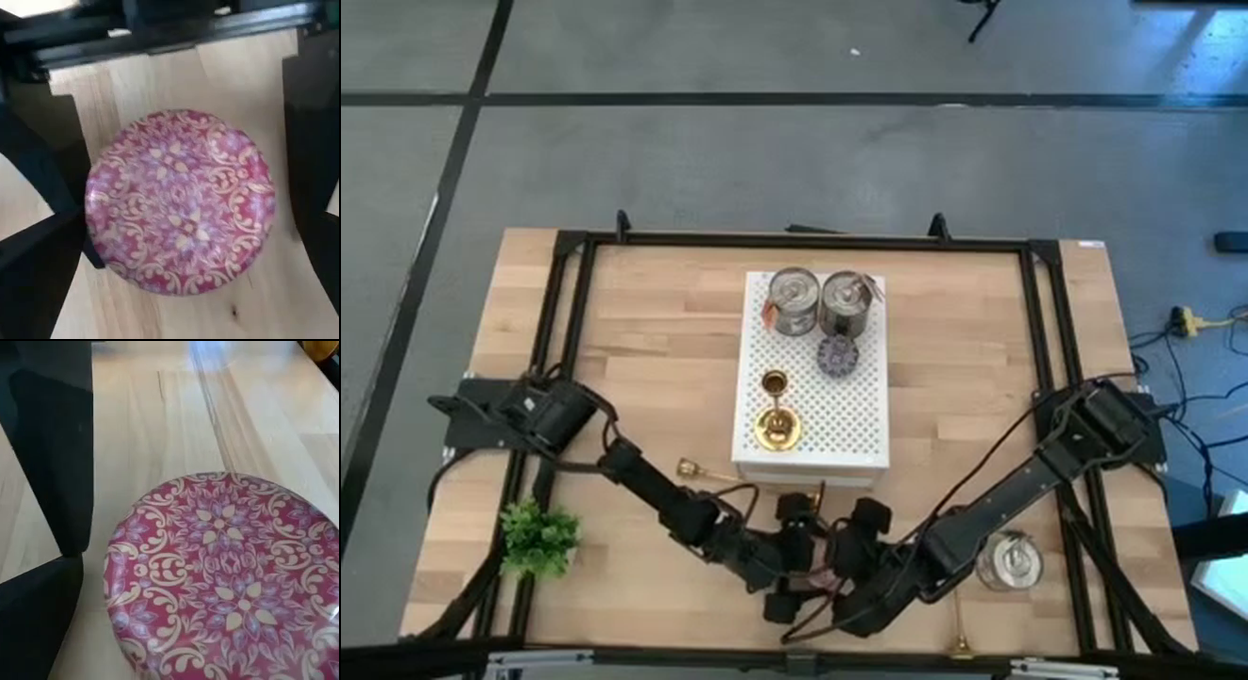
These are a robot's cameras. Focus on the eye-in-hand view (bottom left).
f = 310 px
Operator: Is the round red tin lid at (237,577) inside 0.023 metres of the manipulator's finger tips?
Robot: No
